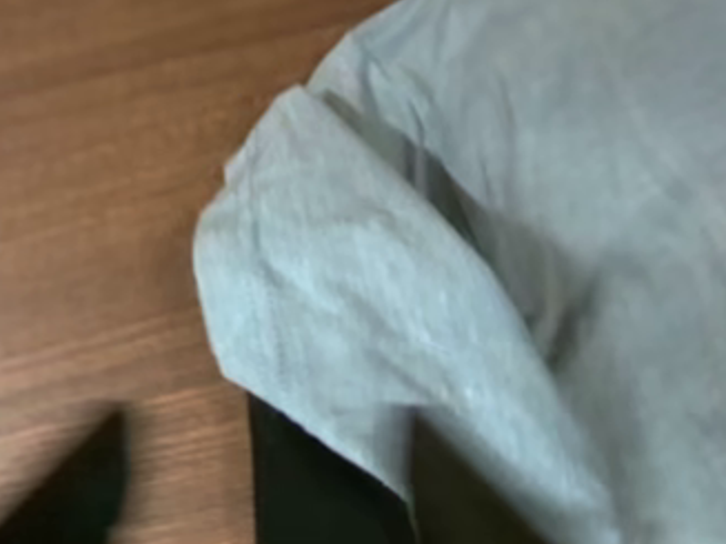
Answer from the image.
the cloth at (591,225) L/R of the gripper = right
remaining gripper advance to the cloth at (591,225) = 0.138 metres
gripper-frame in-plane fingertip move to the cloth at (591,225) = right by 0.107 metres / down by 0.044 metres
